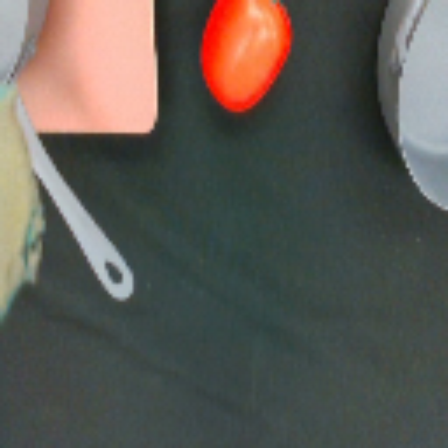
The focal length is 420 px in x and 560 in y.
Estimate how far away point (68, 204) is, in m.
0.23
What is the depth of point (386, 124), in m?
0.29
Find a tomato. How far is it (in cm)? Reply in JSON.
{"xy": [243, 50], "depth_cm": 25.1}
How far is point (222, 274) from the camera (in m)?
0.34
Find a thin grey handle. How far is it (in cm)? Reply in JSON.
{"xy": [78, 218], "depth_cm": 23.1}
